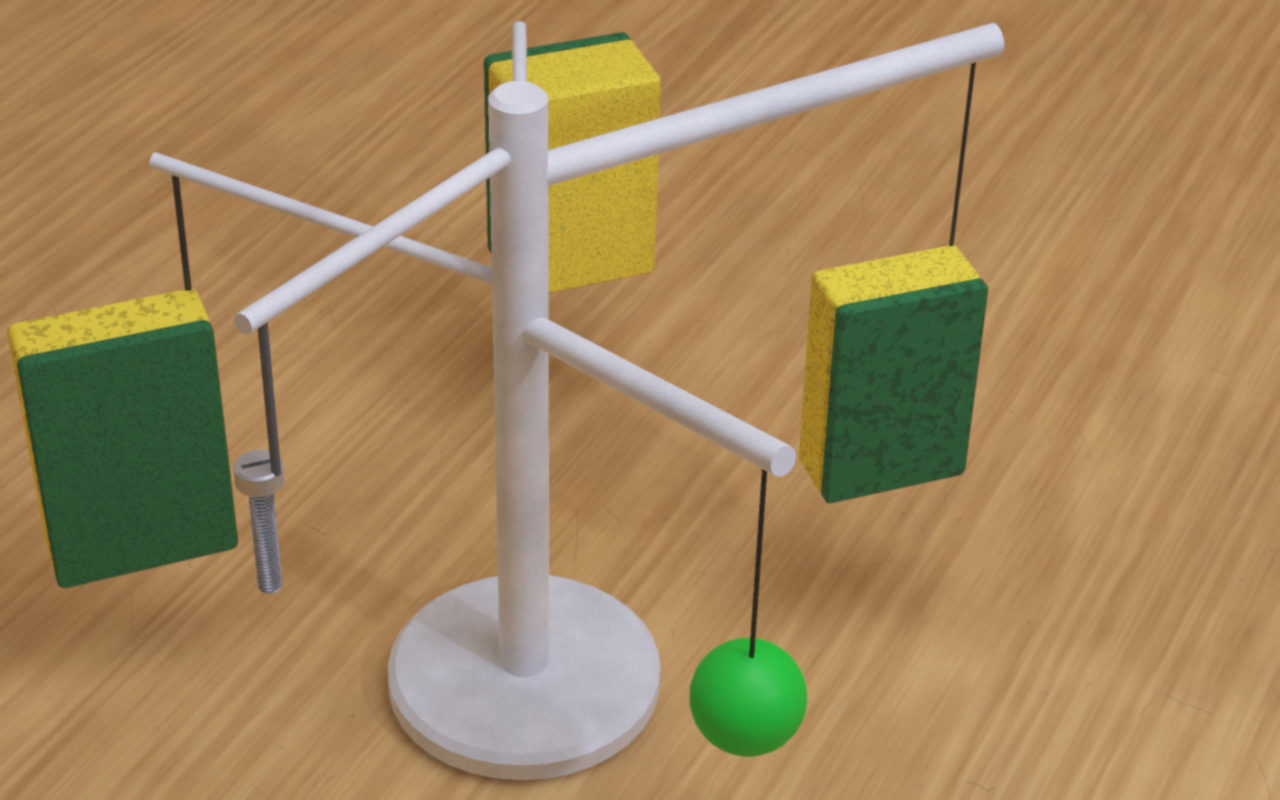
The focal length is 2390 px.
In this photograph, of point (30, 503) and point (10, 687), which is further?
point (30, 503)

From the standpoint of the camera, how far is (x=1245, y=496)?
1040 millimetres

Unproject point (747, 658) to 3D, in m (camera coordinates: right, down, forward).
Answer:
(0.036, 0.085, 0.788)

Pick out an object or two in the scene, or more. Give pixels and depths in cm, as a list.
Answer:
- ball [748, 697]: 78.2 cm
- sponge [891, 372]: 87.0 cm

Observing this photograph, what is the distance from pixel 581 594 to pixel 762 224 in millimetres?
305

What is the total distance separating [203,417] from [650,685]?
0.657ft

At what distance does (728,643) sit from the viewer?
79.8 centimetres

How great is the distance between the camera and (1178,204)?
1223 mm

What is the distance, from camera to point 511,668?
3.020 feet

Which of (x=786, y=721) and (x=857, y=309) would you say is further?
(x=857, y=309)

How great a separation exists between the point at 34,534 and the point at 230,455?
0.093 meters

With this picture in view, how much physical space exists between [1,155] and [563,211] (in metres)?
0.391

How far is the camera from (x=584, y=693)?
0.916 metres

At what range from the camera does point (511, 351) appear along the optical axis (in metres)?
0.826

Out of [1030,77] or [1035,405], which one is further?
[1030,77]

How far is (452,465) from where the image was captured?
104.4 centimetres

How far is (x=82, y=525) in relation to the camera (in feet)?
2.874

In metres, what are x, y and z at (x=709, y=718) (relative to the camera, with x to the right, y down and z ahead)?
(0.023, 0.105, 0.788)
